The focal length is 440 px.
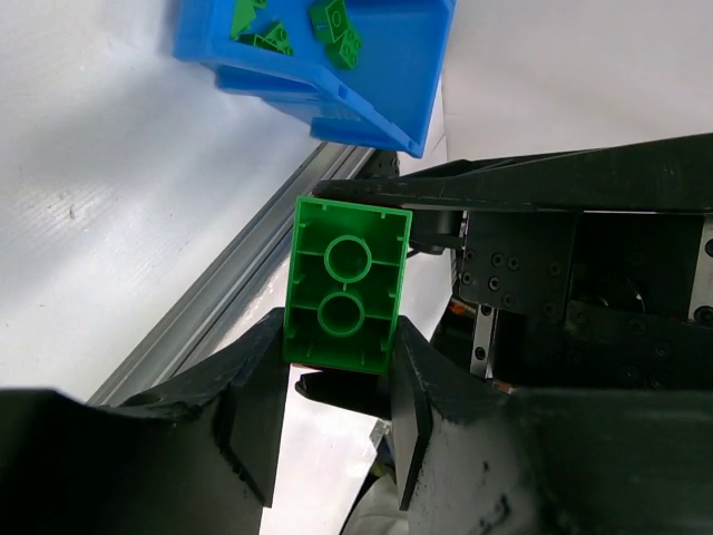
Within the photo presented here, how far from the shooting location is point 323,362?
130 mm

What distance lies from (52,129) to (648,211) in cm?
28.9

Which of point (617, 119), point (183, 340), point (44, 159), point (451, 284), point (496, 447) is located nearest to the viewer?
point (496, 447)

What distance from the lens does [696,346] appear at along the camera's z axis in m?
0.12

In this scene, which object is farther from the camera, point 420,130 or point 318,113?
point 420,130

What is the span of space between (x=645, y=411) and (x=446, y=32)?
46.7 cm

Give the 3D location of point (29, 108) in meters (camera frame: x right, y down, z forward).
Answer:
(-0.175, -0.087, 0.232)

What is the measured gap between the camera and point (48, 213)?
0.826 feet

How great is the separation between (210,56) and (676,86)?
0.61 m

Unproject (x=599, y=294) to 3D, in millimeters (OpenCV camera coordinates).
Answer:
(88, 8, 157)

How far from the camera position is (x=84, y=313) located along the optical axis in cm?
28.5

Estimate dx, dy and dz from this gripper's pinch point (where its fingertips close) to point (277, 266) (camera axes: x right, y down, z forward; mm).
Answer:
(-76, -21, 310)

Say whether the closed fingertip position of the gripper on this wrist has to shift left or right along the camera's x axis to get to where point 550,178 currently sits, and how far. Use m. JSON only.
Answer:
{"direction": "right", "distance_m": 0.064}

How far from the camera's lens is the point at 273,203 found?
17.13 inches

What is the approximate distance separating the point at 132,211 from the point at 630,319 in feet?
0.97

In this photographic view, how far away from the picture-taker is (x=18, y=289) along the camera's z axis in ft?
0.81

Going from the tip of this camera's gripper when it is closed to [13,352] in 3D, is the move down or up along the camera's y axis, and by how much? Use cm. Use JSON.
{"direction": "down", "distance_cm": 3.1}

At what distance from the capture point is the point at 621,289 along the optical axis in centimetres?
15.1

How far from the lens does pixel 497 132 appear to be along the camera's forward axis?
74.6 cm

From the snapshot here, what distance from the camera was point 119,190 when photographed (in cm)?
28.7

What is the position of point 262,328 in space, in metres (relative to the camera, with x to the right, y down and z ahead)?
(-0.026, 0.016, 0.121)

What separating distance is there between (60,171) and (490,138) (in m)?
0.67

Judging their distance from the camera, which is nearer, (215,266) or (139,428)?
(139,428)

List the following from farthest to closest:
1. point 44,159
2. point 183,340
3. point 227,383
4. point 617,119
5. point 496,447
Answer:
point 617,119
point 183,340
point 44,159
point 227,383
point 496,447

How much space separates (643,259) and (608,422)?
13.7 cm

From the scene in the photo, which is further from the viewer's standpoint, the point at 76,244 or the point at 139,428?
the point at 76,244

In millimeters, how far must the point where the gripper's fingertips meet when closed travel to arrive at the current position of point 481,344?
77
